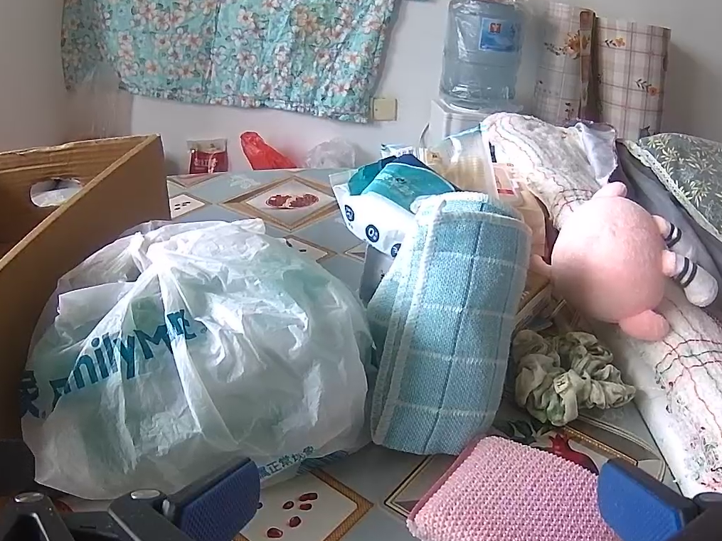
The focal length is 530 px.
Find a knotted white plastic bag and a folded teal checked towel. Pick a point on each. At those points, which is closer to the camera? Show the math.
Knotted white plastic bag: pixel (193, 359), depth ≈ 23.4 cm
Folded teal checked towel: pixel (448, 331), depth ≈ 28.8 cm
Compare the depths: 23.4 < 28.8
Closer to the camera: knotted white plastic bag
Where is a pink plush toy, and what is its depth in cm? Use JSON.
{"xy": [611, 261], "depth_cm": 34.0}
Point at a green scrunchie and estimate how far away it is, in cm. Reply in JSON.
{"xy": [570, 380], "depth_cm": 31.3}
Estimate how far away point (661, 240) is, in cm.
35.2
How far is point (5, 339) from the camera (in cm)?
23.5
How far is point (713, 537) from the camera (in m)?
0.073
